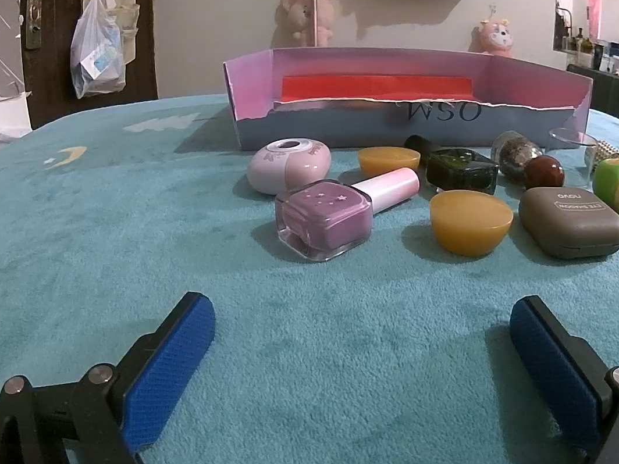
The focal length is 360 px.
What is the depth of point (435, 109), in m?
0.252
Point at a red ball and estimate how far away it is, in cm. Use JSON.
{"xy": [544, 172], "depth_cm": 19.0}
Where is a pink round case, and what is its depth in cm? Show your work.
Location: (289, 164)
Edge pixels: (246, 177), (330, 153)
Span in pixels = √((330 − 246)² + (177 − 153)²) = 87 px
Real span ≈ 5.0 cm
Depth = focal length × real span ÷ span in pixels = 360 × 5.0 ÷ 87 = 20.7 cm
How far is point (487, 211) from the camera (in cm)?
14.8
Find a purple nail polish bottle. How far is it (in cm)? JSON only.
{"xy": [326, 211], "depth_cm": 14.2}
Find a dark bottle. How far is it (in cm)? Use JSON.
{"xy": [459, 168], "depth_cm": 18.7}
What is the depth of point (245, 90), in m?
0.290
